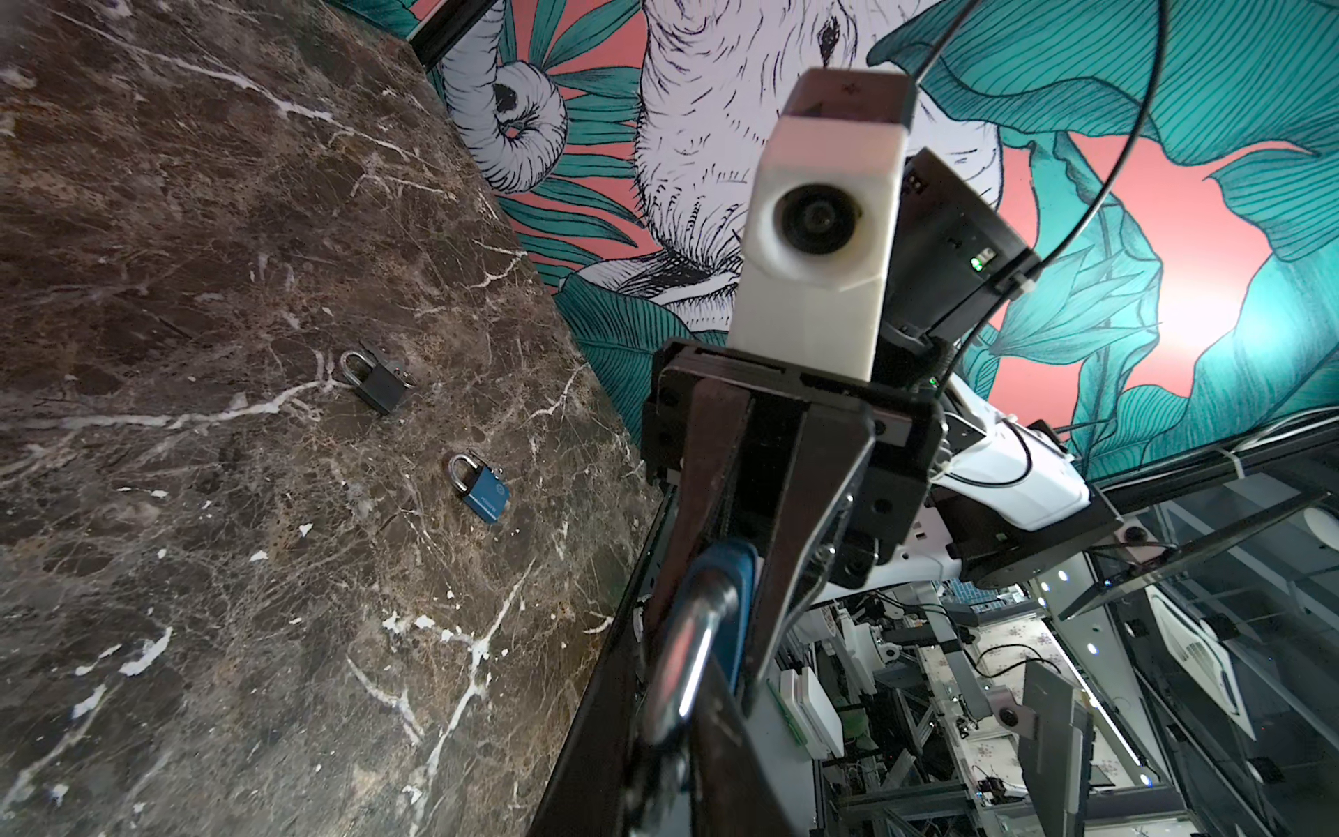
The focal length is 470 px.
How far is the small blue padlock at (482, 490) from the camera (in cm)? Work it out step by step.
Actual span ≈ 6.2 cm
Edge pixels: (449, 460), (503, 509)
Span in the image = √((503 − 449)² + (509 − 460)²) = 73 px
Depth = focal length × actual span ÷ span in the image = 470 × 6.2 ÷ 73 = 39.9 cm
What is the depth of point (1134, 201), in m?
0.57
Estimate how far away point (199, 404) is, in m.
0.27
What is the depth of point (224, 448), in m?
0.27
